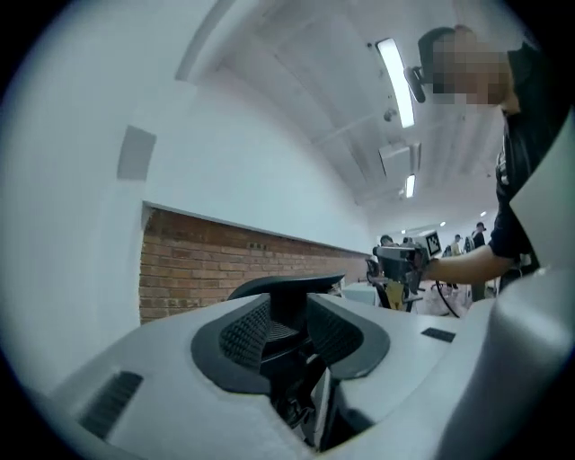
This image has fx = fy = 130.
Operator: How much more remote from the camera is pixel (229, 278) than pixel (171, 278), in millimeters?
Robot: 268
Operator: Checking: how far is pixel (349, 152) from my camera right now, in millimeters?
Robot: 2293
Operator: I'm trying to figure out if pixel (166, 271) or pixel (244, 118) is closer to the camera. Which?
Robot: pixel (166, 271)
